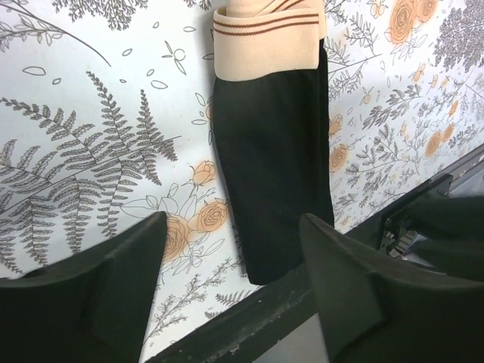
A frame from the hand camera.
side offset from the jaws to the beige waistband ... right 2 cm
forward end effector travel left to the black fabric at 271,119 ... 9 cm
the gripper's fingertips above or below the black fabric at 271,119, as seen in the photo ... below
